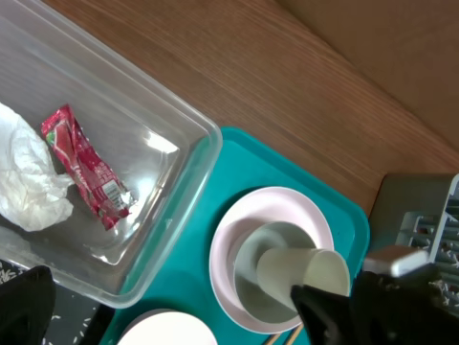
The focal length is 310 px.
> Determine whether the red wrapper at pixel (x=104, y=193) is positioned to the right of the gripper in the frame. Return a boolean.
False
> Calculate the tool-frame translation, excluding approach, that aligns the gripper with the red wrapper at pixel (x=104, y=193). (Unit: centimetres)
Left by 11.0 cm; down by 9.7 cm.
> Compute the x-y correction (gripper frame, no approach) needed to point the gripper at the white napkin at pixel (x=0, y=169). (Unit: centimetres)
Left by 19.0 cm; down by 5.0 cm.
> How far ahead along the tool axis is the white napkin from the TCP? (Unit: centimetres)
Approximately 18.8 cm.
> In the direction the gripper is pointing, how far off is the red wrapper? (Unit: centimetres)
Approximately 22.6 cm.
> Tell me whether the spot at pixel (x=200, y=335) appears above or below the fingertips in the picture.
Below.
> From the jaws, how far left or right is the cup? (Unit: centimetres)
Right by 9.6 cm.
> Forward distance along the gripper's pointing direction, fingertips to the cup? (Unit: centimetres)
Approximately 17.9 cm.
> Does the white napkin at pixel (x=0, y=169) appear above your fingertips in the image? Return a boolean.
True.
